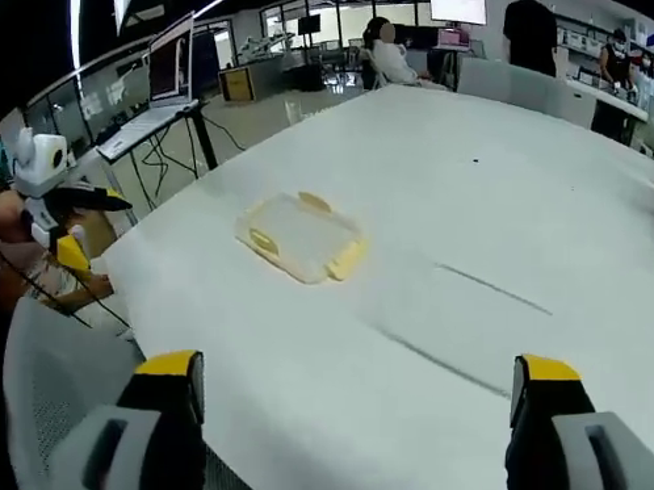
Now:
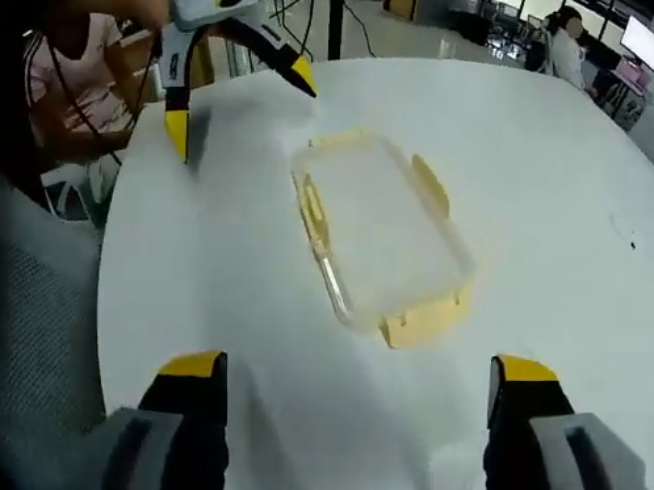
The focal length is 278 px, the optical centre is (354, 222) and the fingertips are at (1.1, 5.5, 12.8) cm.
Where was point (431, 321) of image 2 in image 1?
[351, 258]
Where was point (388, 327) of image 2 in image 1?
[332, 271]
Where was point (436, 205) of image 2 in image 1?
[321, 210]
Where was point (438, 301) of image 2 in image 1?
[349, 247]
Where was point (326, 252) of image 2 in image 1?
[280, 259]
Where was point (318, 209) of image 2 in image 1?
[265, 238]
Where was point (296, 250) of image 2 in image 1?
[261, 268]
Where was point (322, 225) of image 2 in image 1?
[272, 245]
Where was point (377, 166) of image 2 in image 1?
[283, 209]
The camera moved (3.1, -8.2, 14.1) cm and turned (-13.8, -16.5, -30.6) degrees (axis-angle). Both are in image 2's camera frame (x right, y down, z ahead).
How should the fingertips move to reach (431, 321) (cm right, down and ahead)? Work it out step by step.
In image 1: (351, 258)
Lens distortion: small
Corrected for the turn = (351, 258) rotated by (13.8, 16.5, 30.6) degrees = (429, 208)
Disparity in y = 208 - 321 = -113 px
Pixels from centre = 208 - 222 = -14 px
Depth = (focal length · move down - pixels from centre · move ahead) / disparity = (278 · (-8.2) - (-14) · 14.1) / (-113) = (-2279.6 - (-197.4)) / (-113) = -2082.2 / (-113) = 18.4 cm
Right of the camera ≈ 5.5 cm
Down from the camera ≈ 7.1 cm
From the fingertips = (right, down, depth) - fingertips = (5.5, 7.1, 18.4) - (1.1, 5.5, 12.8) = (4.4, 1.6, 5.6) cm
Would closing now pinch that exact spot? no
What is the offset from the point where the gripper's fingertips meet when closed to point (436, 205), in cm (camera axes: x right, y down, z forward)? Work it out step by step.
In image 1: (321, 210)
Lens distortion: small
Corrected for the turn = (321, 210) rotated by (13.8, 16.5, 30.6) degrees = (428, 149)
Disparity in y = 149 - 205 = -56 px
Pixels from centre = 149 - 222 = -73 px
Depth = (focal length · move down - pixels from centre · move ahead) / disparity = (278 · (-8.2) - (-73) · 14.1) / (-56) = (-2279.6 - (-1029.3)) / (-56) = -1250.3 / (-56) = 22.3 cm
Right of the camera ≈ 6.8 cm
Down from the camera ≈ -1.4 cm
From the fingertips = (right, down, depth) - fingertips = (6.8, -1.4, 22.3) - (1.1, 5.5, 12.8) = (5.7, -6.9, 9.5) cm
Would closing now pinch that exact spot? no
